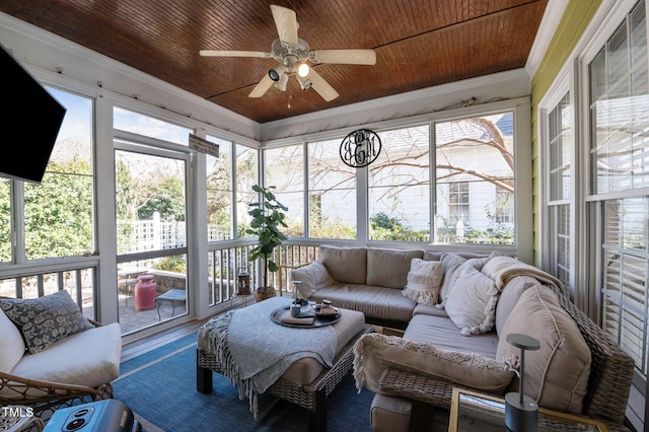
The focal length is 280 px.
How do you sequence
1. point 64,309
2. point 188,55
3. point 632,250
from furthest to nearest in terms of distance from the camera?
point 188,55 → point 64,309 → point 632,250

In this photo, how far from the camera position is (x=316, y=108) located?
4.21m

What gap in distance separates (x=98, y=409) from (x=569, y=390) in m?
1.72

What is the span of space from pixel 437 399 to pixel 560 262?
6.65 ft

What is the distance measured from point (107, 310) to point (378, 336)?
2839 millimetres

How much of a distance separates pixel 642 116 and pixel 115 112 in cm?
398

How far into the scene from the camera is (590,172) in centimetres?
172

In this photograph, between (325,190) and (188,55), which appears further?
(325,190)

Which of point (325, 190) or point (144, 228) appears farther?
point (325, 190)

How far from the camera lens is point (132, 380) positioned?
2.32 metres

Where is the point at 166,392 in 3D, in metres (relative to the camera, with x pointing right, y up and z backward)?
(-1.22, -1.37, -2.16)

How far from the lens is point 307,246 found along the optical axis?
4574mm

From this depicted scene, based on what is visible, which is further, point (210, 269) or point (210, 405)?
point (210, 269)

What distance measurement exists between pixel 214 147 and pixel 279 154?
1.19 meters

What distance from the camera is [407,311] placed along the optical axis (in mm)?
2732

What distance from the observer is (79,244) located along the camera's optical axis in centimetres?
262

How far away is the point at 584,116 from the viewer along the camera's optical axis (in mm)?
1743

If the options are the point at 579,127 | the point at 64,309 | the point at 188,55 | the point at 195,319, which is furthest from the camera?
the point at 195,319

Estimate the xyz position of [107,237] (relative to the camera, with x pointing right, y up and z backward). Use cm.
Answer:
(-215, -22, -278)

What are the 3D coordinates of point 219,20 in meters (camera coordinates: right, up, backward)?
(-0.86, 1.60, -2.29)

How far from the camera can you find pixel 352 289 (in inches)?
132

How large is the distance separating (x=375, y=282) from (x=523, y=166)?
6.96ft

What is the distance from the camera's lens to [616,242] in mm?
1488
